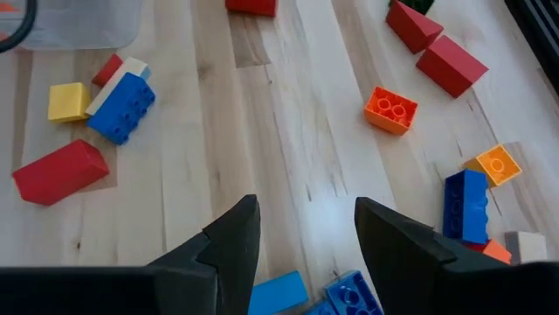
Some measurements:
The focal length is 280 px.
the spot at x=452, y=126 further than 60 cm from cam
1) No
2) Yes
1
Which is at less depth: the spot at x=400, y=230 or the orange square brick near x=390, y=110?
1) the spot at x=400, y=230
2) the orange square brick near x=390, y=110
1
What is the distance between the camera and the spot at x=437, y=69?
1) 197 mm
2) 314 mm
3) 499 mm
2
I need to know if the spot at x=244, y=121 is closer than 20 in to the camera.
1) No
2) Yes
2
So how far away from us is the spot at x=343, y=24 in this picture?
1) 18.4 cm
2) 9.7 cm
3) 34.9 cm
3
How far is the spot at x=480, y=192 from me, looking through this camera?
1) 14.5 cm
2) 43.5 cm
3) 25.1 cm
3
